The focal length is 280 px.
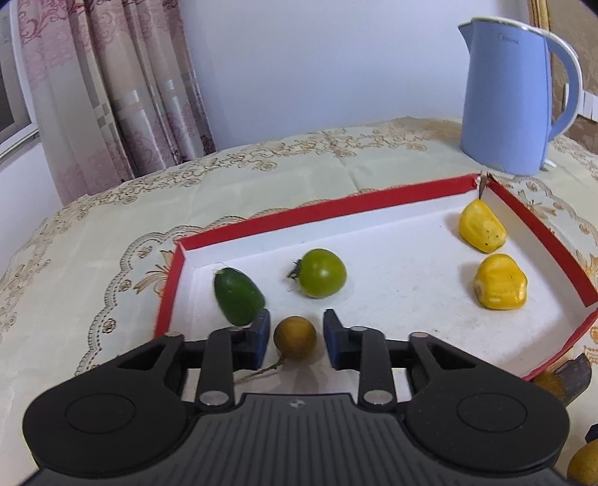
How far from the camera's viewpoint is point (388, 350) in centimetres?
9.0

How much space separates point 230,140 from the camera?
3.846 feet

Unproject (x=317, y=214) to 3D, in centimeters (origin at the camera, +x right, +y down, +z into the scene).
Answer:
(1.8, -3.1, 24.7)

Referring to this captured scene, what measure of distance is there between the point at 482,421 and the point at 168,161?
941 millimetres

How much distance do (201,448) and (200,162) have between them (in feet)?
1.607

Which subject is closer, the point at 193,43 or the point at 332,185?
the point at 332,185

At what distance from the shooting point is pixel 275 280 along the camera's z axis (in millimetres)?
227

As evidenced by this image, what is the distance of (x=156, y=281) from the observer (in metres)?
0.254

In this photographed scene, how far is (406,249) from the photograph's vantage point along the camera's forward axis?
0.754 feet

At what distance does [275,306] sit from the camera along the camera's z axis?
207 mm

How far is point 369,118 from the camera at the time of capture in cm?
100.2

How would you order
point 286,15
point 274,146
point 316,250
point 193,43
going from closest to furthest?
point 316,250, point 274,146, point 286,15, point 193,43

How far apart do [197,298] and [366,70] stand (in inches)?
40.39

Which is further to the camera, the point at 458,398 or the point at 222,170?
the point at 222,170

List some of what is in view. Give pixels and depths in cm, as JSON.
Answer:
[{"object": "shallow red tray", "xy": [373, 194], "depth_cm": 24.5}, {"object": "blue electric kettle", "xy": [508, 101], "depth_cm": 26.0}, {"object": "dark green oval fruit", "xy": [238, 297], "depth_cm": 18.5}, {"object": "patterned pink curtain", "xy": [123, 86], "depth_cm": 59.2}, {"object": "small brown round fruit", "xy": [295, 338], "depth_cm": 15.9}]

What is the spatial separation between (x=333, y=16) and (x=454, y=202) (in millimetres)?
942

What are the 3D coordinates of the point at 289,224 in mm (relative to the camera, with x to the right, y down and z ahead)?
(-7, -21, 248)

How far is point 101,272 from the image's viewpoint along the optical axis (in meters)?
0.282
